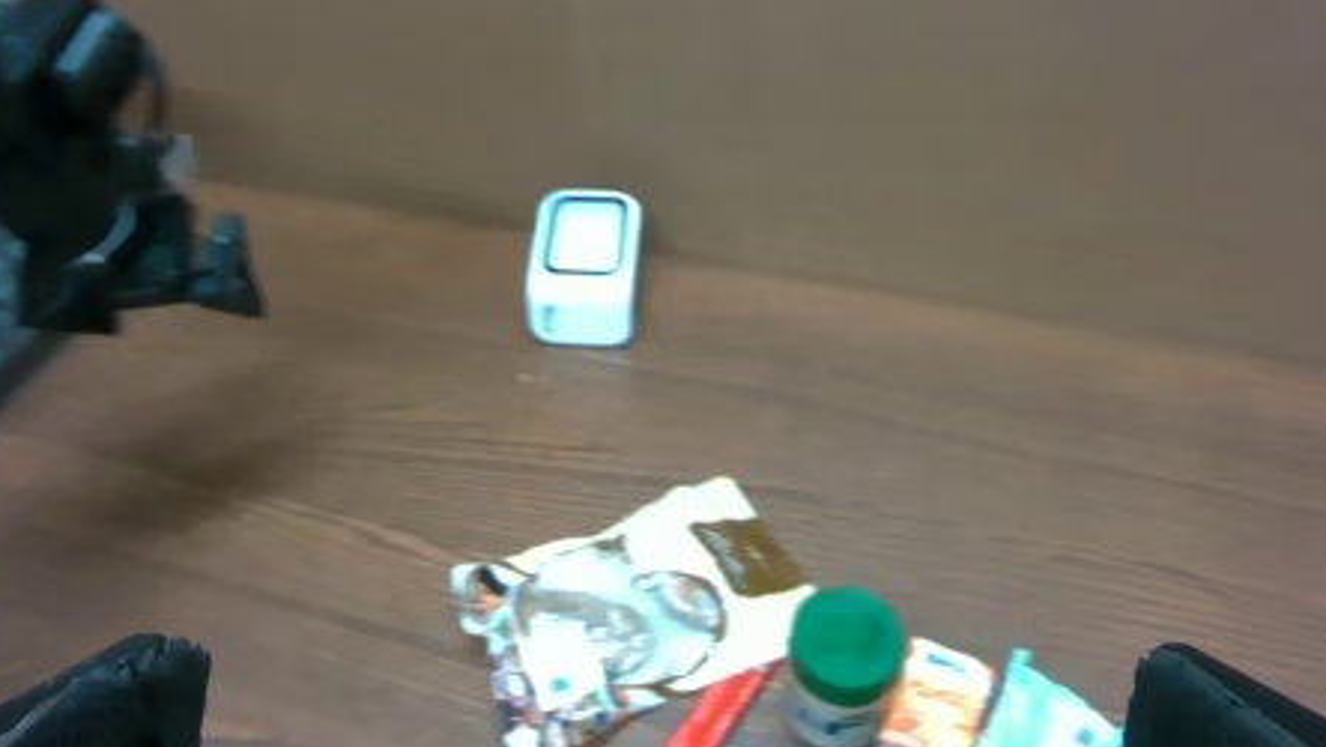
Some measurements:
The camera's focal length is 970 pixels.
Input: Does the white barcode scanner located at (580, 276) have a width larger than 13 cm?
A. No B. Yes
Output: A
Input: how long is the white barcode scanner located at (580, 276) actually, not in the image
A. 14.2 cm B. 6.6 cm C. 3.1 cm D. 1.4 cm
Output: A
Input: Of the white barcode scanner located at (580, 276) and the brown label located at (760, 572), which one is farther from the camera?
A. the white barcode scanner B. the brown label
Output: A
